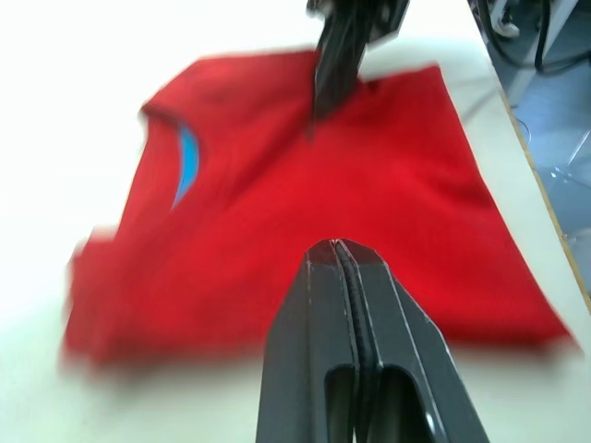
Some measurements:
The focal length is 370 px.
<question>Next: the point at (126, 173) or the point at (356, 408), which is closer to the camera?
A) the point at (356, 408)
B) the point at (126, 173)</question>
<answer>A</answer>
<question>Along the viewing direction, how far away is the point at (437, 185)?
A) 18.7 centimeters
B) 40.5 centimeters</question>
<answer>A</answer>
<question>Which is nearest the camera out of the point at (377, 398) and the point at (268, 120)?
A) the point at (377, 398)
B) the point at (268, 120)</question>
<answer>A</answer>
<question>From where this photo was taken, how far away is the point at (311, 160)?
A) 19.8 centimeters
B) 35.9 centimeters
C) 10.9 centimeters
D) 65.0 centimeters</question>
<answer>A</answer>
